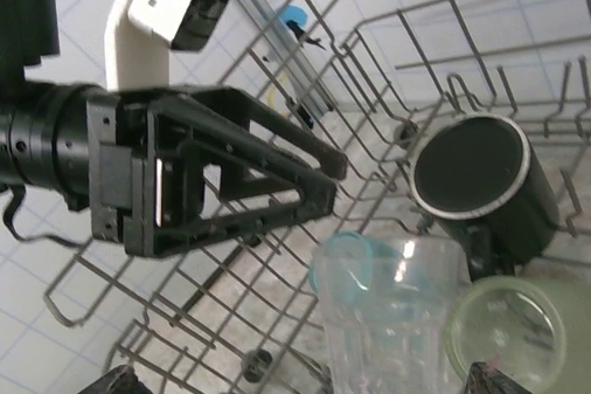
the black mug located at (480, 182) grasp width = 7 centimeters
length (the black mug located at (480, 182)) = 12 centimeters
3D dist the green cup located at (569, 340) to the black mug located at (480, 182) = 12 centimeters
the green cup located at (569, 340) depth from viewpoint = 20 centimeters
